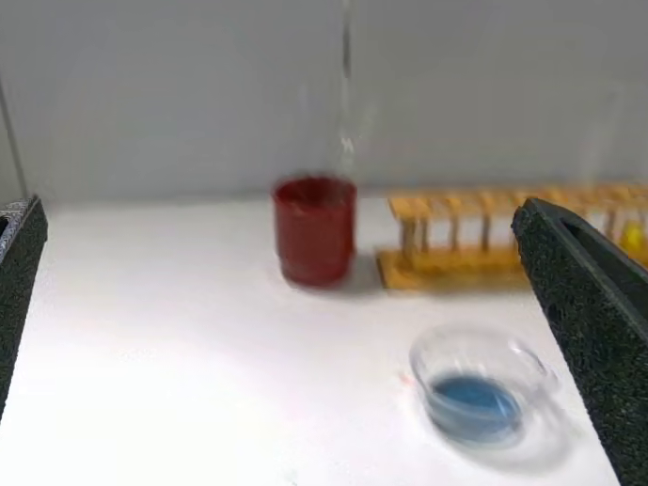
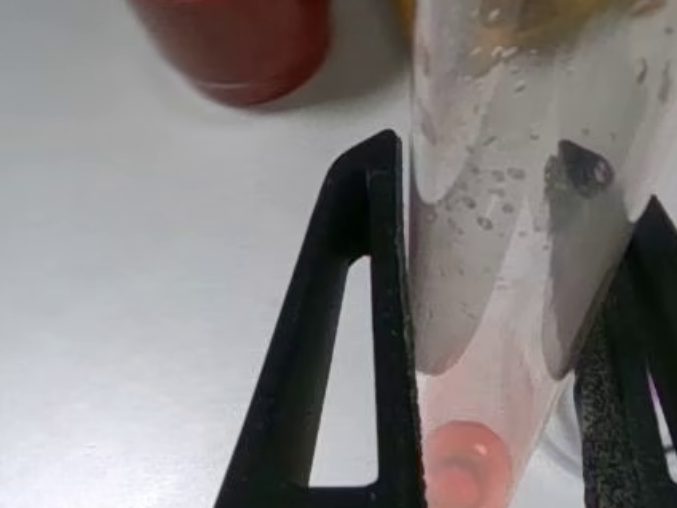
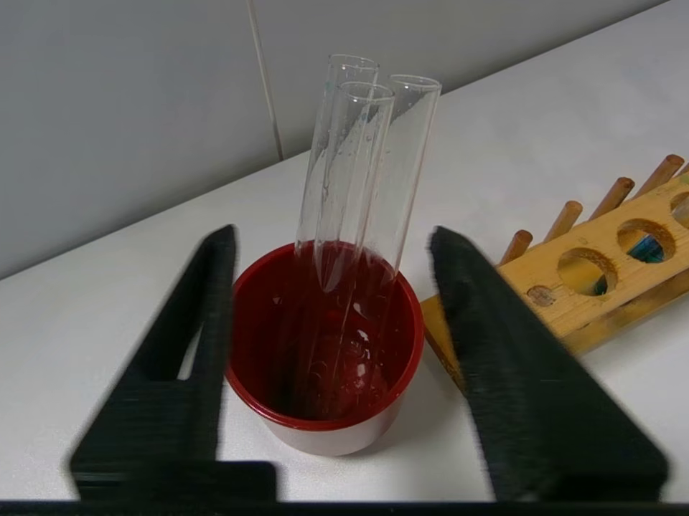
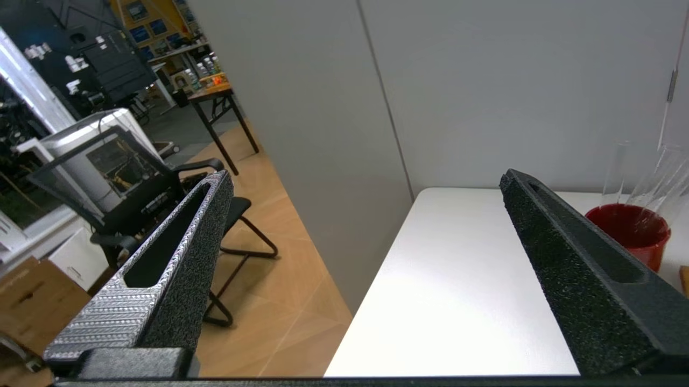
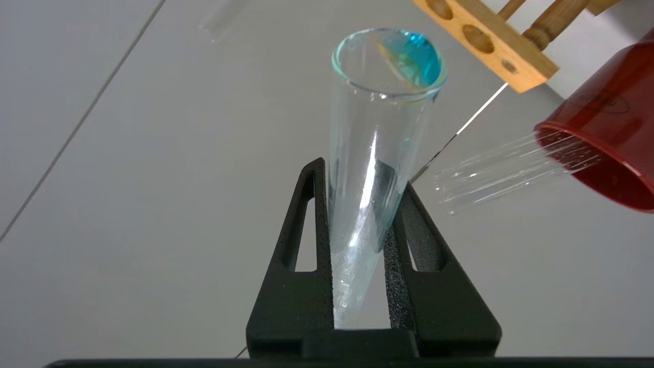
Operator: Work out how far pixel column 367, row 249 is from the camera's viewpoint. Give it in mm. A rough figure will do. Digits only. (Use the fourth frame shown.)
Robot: 1021
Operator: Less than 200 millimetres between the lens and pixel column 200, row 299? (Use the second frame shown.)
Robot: nope
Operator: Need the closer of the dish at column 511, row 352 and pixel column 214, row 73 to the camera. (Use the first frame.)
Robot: dish at column 511, row 352
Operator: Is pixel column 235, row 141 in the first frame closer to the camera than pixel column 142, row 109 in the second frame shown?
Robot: nope
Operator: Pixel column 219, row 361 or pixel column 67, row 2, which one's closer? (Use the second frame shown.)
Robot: pixel column 219, row 361
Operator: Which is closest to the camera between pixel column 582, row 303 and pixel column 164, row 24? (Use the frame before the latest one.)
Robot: pixel column 582, row 303
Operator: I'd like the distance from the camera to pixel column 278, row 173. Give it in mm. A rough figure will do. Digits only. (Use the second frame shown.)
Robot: 424
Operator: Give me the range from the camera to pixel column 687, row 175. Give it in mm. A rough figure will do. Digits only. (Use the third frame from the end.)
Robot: 219
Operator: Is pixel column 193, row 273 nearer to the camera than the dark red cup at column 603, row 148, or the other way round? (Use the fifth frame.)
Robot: dark red cup at column 603, row 148
